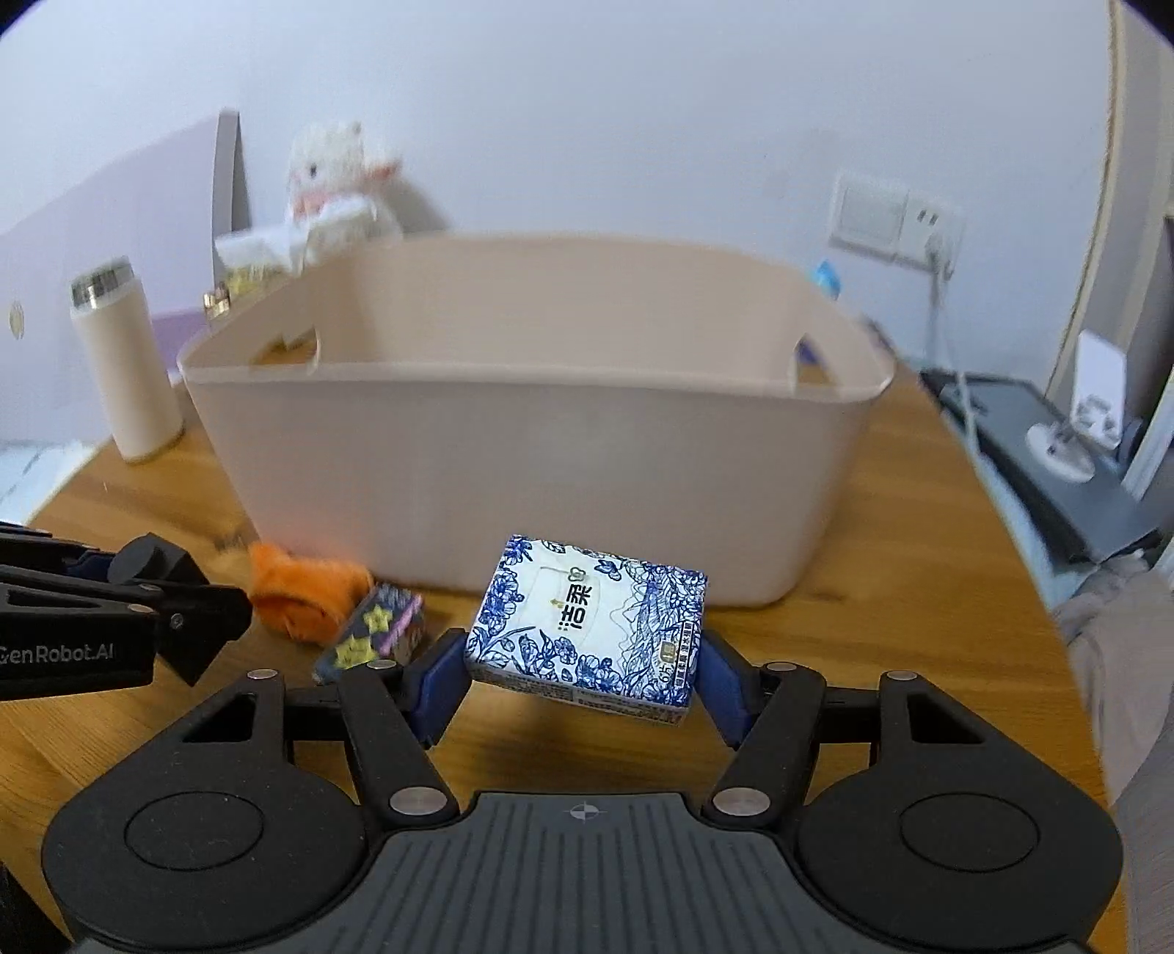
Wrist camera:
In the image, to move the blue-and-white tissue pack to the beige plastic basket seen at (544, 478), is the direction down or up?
up
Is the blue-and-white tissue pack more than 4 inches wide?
no
